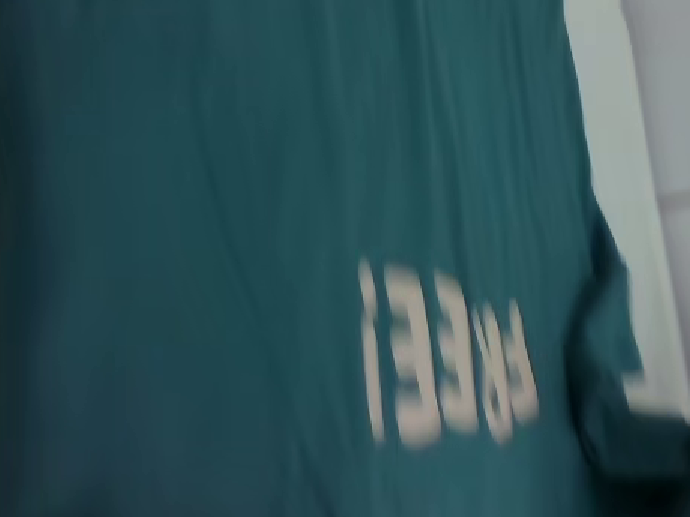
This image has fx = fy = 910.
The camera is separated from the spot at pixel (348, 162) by 31.0 cm.
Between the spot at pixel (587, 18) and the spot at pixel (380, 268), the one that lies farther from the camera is the spot at pixel (587, 18).
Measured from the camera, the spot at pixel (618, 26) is 85.5 cm away.
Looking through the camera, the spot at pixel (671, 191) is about 89.0 cm away.
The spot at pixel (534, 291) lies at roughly 47.9 cm from the camera.
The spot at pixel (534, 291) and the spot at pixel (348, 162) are 20.2 cm apart.
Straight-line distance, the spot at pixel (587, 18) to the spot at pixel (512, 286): 36.4 cm.
